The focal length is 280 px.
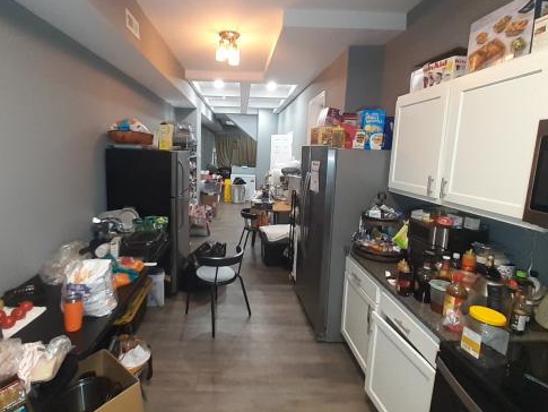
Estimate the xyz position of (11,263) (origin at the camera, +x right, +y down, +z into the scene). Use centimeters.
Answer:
(-141, 30, 136)

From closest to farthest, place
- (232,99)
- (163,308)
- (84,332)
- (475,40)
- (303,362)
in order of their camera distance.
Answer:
(84,332)
(475,40)
(303,362)
(163,308)
(232,99)

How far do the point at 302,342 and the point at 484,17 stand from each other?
2418 mm

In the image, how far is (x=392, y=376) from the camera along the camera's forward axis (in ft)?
5.30

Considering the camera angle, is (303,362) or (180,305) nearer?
(303,362)

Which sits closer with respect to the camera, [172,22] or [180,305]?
[172,22]

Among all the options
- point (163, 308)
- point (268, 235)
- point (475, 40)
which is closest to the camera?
point (475, 40)

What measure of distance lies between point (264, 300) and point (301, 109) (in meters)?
3.38

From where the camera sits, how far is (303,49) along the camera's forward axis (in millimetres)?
2715

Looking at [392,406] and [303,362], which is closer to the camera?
[392,406]

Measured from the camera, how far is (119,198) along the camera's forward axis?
2.46 metres

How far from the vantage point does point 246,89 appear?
4672mm

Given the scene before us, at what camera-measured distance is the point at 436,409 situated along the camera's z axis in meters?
1.27

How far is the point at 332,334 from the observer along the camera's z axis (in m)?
2.42

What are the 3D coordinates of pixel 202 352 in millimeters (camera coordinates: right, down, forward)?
(-563, 1104, 2168)

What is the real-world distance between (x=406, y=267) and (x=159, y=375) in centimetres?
173

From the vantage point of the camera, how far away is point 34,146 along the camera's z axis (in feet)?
4.73

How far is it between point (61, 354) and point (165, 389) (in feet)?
3.59

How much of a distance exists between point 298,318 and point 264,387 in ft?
2.84

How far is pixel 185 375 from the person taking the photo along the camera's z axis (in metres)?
1.95

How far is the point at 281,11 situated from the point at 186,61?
1796 millimetres

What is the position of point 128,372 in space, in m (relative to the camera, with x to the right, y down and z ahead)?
(-0.66, 0.74, 1.24)

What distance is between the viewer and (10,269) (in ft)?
4.46
